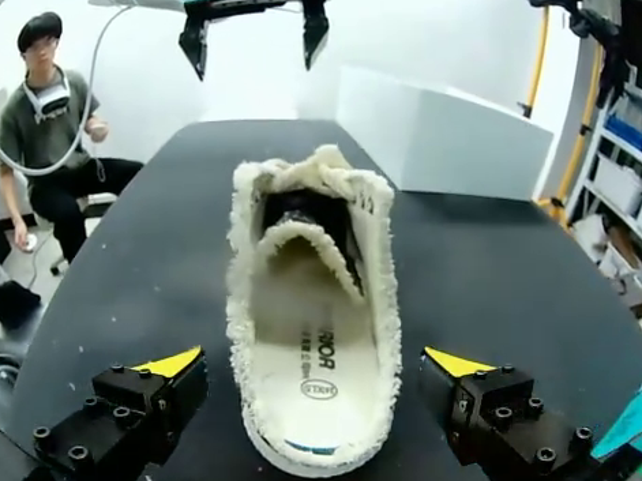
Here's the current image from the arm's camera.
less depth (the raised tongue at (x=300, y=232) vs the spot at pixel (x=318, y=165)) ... The raised tongue at (x=300, y=232).
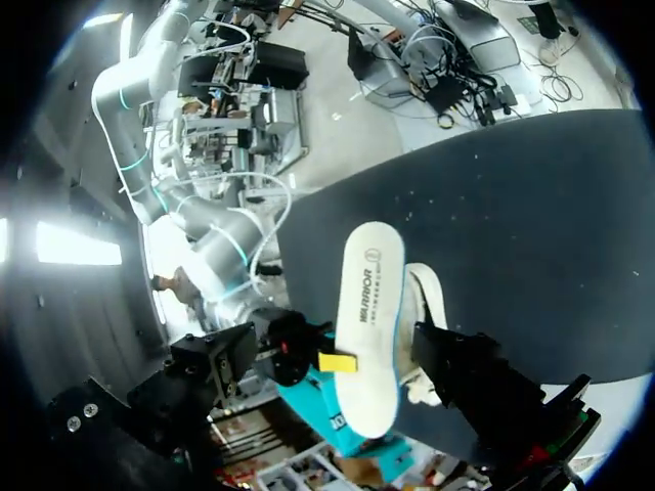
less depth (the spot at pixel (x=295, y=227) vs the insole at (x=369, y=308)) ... The insole at (x=369, y=308).
